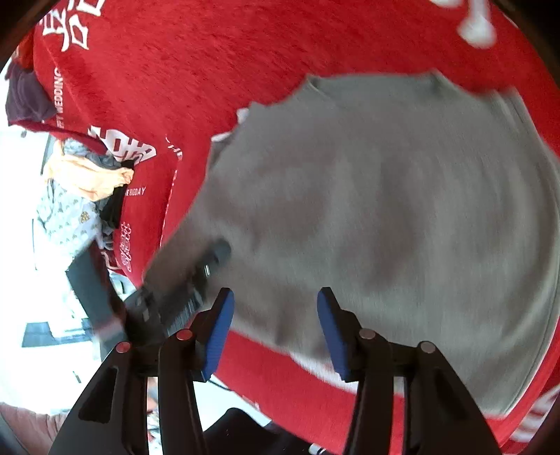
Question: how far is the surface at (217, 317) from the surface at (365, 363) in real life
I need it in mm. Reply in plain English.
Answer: It's about 67 mm.

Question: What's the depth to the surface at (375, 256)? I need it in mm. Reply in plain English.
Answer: Roughly 160 mm.

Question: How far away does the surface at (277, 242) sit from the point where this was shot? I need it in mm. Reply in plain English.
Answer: About 213 mm from the camera.

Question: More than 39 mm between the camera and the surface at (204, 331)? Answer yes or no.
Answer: Yes

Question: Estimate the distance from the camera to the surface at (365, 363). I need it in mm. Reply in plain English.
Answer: It's roughly 62 mm from the lens.

